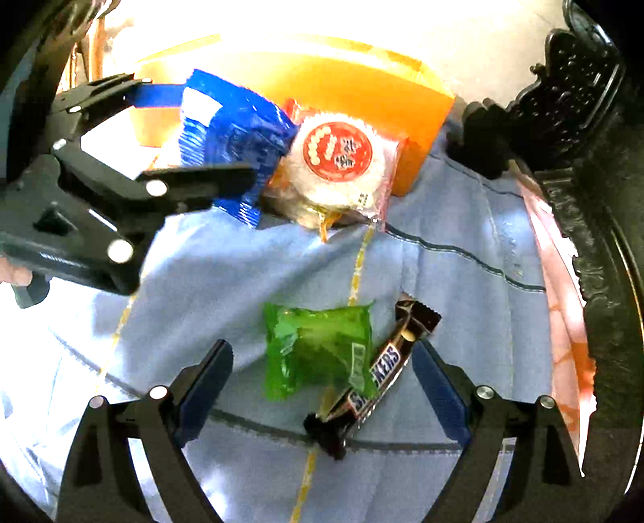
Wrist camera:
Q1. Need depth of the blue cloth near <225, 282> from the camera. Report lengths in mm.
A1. Close to 156 millimeters.

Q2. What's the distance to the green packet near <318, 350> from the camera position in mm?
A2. 123 millimeters.

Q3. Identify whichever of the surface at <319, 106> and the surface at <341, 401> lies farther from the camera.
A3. The surface at <319, 106>.

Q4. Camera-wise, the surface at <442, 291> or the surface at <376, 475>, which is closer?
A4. The surface at <376, 475>, I think.

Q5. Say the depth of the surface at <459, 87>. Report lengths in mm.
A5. 268 millimeters or so.

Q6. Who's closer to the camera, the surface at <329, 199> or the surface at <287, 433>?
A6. The surface at <287, 433> is nearer.

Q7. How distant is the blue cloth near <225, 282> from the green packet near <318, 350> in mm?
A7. 79 millimeters

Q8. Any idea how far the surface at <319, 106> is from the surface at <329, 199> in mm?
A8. About 81 millimeters.

